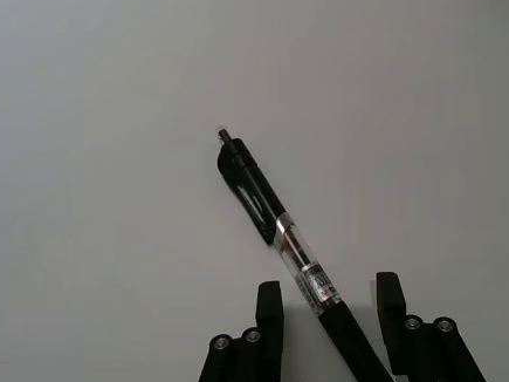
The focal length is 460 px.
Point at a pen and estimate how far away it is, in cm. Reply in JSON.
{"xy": [242, 174], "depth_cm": 20.1}
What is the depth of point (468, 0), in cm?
26.0
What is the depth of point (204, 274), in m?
0.195
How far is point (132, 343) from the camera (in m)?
0.183
